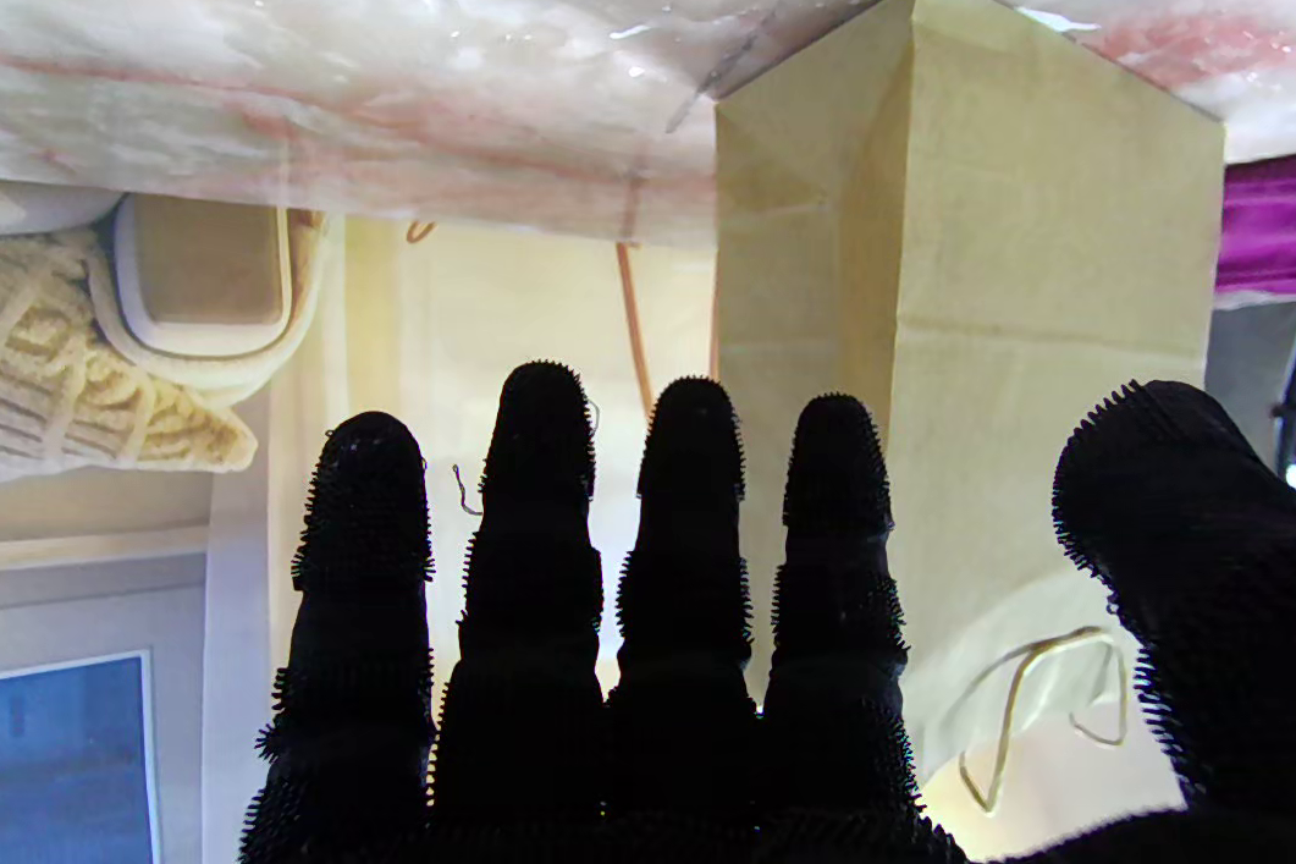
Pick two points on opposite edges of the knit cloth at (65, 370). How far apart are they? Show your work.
Actual size ≈ 15.6 cm
Edges: (55, 233), (73, 467)
Size in pixels = √((73 − 55)² + (467 − 233)²) = 235 px
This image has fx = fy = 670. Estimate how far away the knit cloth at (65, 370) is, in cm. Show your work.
Depth = focal length × actual size ÷ size in pixels = 670 × 15.6 ÷ 235 = 44.5 cm
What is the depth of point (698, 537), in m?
0.10
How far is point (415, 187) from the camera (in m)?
0.41
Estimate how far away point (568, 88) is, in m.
0.28
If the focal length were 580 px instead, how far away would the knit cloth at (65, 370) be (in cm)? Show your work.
Depth = focal length × actual size ÷ size in pixels = 580 × 15.6 ÷ 235 = 38.5 cm
